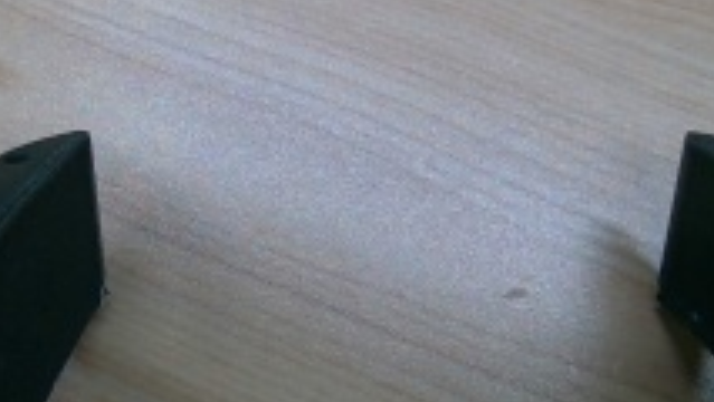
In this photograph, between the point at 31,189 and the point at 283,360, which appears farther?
the point at 283,360

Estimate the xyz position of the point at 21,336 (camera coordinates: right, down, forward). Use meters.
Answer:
(-0.033, 0.013, 0.071)

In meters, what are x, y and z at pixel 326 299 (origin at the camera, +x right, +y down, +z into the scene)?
(-0.004, 0.014, 0.104)

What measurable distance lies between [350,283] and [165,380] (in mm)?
28

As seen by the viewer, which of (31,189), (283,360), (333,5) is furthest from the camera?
(333,5)

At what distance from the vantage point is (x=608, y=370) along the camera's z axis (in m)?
0.103

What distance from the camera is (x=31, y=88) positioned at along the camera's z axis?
114 mm

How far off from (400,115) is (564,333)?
4.0cm

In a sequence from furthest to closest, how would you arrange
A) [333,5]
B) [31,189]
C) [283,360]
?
[333,5], [283,360], [31,189]

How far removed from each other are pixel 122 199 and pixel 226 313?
24 millimetres

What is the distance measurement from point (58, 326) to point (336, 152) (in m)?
0.049

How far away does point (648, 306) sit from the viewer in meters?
0.106

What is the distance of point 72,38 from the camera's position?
0.387 feet

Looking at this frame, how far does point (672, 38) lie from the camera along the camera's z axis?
0.406 feet

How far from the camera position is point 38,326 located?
0.246 ft

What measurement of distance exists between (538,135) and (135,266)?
6.4 centimetres

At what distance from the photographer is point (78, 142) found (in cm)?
8.4

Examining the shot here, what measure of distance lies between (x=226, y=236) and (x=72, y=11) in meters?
0.050

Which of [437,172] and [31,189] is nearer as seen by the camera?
[31,189]

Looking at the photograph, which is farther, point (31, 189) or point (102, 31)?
point (102, 31)

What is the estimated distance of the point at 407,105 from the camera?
117mm

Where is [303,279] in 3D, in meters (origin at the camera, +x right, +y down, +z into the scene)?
(-0.008, 0.011, 0.105)

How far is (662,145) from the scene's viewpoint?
116mm
